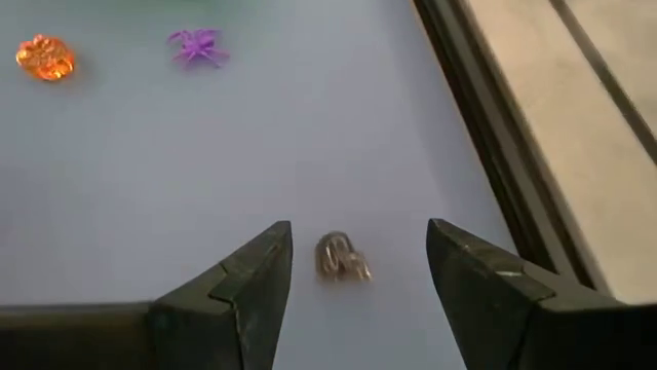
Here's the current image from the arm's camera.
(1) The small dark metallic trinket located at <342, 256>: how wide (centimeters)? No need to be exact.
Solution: around 2 cm
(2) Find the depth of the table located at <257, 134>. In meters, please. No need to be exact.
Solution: around 0.18 m
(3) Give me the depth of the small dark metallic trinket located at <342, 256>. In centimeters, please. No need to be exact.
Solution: around 15 cm
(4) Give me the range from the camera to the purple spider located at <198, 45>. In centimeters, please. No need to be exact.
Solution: around 19 cm
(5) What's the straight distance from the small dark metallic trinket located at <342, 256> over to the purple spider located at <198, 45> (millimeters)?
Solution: around 147 mm
